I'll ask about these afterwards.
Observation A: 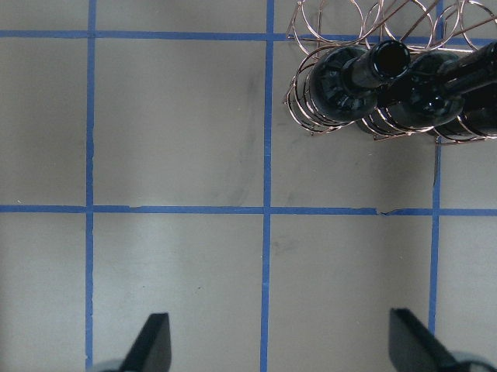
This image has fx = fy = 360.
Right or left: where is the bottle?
right

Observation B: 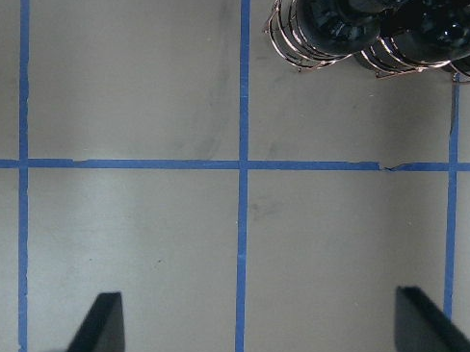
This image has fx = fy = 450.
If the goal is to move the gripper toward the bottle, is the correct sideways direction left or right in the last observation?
right

